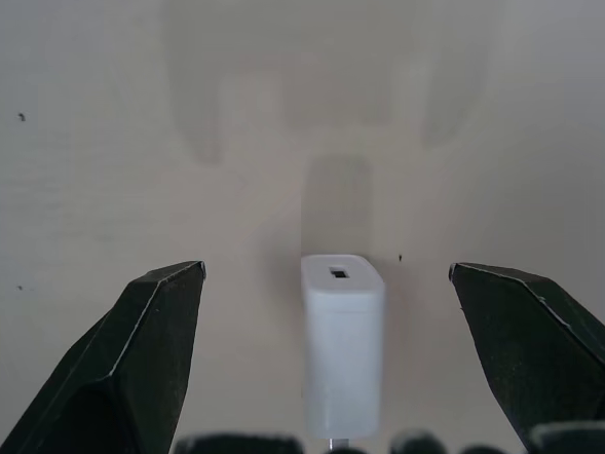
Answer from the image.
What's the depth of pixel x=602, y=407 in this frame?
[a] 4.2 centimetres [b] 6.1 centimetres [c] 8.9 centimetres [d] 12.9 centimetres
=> [b] 6.1 centimetres
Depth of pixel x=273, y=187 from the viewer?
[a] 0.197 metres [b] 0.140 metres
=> [b] 0.140 metres
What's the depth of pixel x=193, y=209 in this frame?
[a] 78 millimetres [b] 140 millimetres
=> [b] 140 millimetres
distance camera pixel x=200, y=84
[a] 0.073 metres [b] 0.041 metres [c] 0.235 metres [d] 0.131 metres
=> [d] 0.131 metres
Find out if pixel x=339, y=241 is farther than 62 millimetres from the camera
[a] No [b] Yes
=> [b] Yes
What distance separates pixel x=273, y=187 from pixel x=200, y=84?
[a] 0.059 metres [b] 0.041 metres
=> [b] 0.041 metres
